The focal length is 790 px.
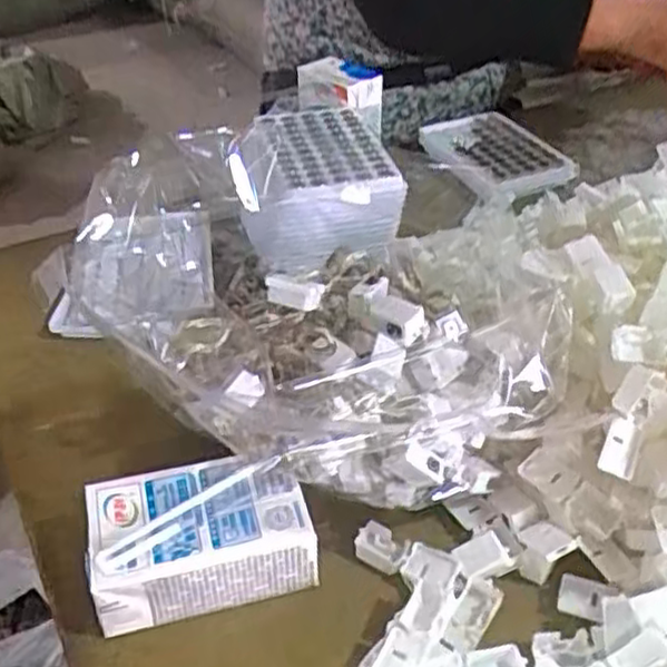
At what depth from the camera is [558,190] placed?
0.688 metres

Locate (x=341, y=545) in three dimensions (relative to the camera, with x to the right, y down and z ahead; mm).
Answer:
(4, 113, 424)

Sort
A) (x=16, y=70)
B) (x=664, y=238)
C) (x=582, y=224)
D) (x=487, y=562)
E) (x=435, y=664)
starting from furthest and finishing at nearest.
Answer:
(x=16, y=70), (x=582, y=224), (x=664, y=238), (x=487, y=562), (x=435, y=664)

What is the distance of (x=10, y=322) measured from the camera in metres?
0.548

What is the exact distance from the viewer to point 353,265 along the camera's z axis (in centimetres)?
43.4

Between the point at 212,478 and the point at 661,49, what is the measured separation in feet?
1.773

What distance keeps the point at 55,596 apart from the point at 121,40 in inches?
65.13

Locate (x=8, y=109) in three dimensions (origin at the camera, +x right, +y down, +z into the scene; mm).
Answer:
(-622, -428, 1503)

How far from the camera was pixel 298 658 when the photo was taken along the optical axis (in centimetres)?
37.5

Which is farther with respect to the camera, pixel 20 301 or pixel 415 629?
pixel 20 301

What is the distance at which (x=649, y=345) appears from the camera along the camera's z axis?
39.6 cm

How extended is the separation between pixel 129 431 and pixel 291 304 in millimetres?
148

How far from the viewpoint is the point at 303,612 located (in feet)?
1.297

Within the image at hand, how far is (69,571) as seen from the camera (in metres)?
0.399

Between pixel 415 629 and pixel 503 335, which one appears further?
pixel 503 335

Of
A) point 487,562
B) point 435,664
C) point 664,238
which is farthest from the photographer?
point 664,238

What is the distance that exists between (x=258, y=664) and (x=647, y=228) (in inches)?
12.55

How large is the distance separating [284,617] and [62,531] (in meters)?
0.127

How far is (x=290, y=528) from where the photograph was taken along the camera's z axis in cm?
38.4

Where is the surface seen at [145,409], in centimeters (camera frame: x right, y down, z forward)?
(-11.6, 4.7, 48.5)

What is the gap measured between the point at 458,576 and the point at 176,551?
0.453ft

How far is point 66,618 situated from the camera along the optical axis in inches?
15.18
